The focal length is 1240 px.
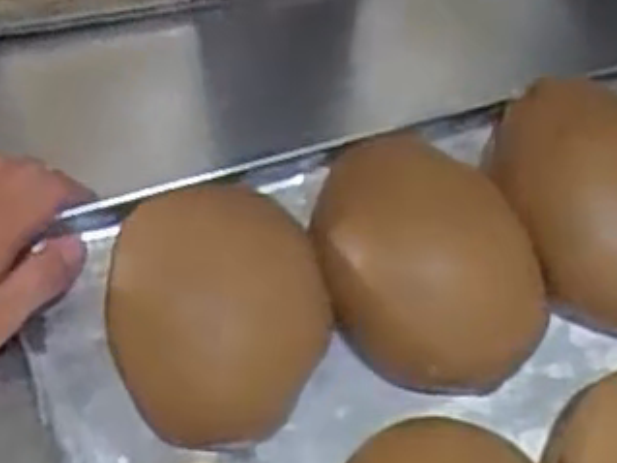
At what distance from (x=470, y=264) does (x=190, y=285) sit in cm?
13.3

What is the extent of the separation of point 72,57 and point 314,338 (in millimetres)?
277

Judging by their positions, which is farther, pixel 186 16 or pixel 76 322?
pixel 186 16

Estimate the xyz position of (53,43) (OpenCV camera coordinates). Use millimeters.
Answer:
(-158, -116, 755)

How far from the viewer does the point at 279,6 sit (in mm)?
764

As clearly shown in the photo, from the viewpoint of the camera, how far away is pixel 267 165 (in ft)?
2.17

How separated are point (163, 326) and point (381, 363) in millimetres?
107

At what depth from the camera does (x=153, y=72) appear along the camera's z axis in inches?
30.06

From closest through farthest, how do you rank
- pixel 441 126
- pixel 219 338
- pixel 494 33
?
pixel 219 338, pixel 441 126, pixel 494 33

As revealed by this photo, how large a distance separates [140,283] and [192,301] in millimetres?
27

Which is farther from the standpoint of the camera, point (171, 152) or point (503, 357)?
point (171, 152)

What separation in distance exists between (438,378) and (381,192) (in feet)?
0.31

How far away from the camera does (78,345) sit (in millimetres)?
621

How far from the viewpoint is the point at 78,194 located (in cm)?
63.1

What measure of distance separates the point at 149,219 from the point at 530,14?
28.8cm

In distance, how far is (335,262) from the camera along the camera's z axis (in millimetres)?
597

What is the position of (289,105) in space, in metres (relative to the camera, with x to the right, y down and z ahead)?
(-0.012, -0.077, 0.764)

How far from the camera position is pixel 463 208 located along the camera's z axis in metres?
0.61

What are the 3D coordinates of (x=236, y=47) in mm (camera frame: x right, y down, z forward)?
(-44, -113, 760)

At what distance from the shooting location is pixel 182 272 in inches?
23.53

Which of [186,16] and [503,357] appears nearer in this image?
[503,357]

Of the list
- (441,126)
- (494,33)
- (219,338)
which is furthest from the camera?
(494,33)

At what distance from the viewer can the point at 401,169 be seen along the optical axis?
63.0cm
